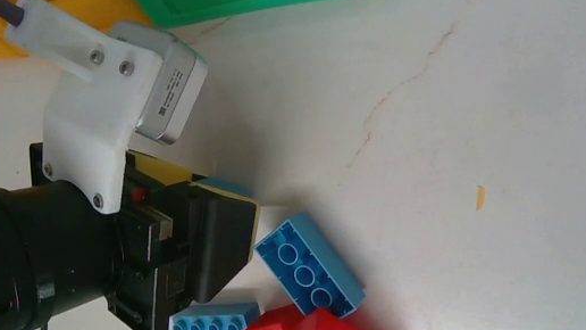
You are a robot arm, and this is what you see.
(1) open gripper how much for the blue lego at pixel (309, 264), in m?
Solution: 0.038 m
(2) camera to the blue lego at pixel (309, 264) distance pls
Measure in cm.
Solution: 25.6 cm
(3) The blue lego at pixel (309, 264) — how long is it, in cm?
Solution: 6.3 cm
